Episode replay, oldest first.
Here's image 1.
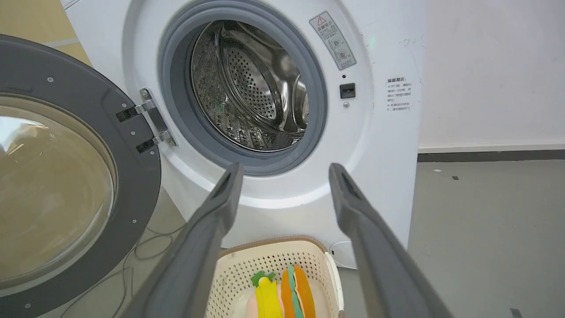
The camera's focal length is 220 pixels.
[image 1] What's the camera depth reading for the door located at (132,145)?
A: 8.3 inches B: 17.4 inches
B
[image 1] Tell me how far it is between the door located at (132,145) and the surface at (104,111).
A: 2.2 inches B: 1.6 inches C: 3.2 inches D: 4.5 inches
C
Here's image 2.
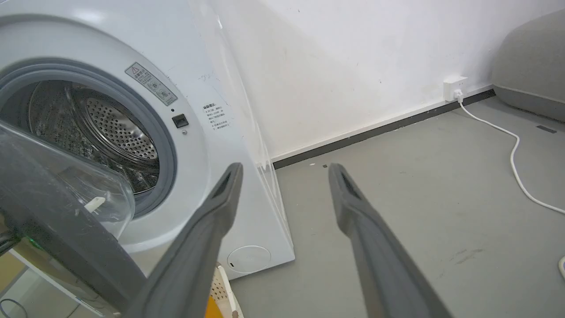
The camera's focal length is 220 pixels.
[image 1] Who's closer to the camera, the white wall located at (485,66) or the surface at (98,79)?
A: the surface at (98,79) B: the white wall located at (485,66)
A
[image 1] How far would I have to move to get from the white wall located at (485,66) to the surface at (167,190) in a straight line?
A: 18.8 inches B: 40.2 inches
B
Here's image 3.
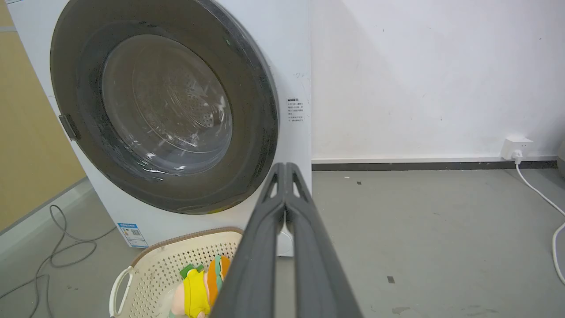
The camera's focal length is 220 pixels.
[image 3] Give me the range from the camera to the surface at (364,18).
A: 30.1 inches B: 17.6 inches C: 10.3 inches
A
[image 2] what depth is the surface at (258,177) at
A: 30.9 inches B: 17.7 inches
B
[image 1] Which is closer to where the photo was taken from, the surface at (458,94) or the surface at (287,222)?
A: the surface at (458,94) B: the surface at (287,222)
B
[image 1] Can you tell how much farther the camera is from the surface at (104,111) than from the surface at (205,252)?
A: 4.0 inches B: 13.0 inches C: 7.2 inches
B
